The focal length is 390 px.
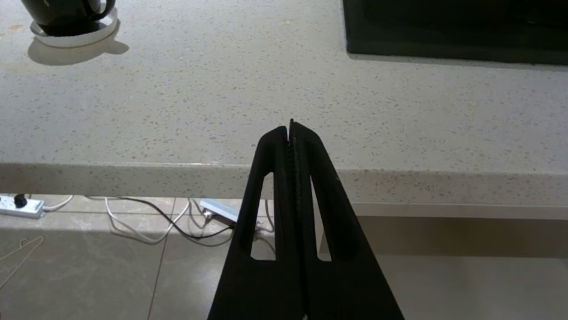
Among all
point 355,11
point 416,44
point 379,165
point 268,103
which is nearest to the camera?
point 379,165

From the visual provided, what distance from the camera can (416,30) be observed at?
41.9 cm

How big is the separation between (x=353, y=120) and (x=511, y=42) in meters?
0.213

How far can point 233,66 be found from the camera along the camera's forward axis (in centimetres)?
38.3

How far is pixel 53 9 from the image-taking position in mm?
383

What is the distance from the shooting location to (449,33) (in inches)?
16.50

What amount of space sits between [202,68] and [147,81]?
0.184ft

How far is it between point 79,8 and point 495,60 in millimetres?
441

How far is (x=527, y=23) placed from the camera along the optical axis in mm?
441

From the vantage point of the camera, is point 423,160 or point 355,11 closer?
point 423,160

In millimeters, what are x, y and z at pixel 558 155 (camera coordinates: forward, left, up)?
(294, -202, 3)

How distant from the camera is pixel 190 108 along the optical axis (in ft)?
1.090

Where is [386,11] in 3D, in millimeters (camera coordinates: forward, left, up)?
(449, -118, 172)

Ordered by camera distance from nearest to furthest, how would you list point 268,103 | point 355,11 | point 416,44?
point 268,103 < point 416,44 < point 355,11

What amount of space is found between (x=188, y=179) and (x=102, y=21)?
0.263 meters

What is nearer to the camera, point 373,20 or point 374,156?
point 374,156

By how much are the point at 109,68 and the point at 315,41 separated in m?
0.220

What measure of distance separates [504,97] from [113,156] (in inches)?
13.15

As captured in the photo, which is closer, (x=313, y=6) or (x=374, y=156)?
(x=374, y=156)

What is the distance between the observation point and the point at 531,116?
327mm

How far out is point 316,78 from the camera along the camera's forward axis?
367mm

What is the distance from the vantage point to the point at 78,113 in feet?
1.063

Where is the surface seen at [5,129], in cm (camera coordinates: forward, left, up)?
(30.6, 23.6, 2.5)
